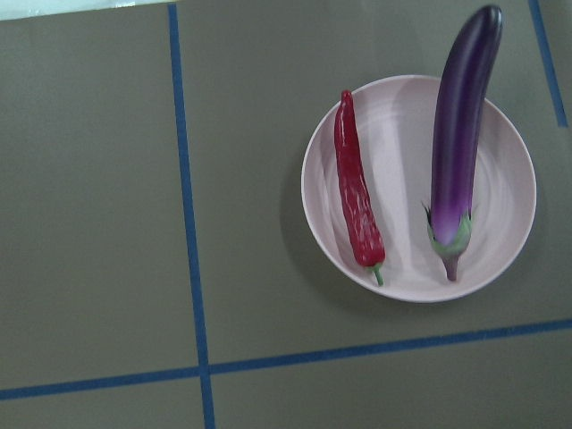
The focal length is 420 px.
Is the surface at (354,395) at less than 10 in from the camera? No.
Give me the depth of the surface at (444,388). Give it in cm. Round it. 41
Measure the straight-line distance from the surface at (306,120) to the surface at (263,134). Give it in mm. 48
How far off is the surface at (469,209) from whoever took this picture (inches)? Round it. 15
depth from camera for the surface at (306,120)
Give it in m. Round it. 0.44
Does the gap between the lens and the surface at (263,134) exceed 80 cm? No.
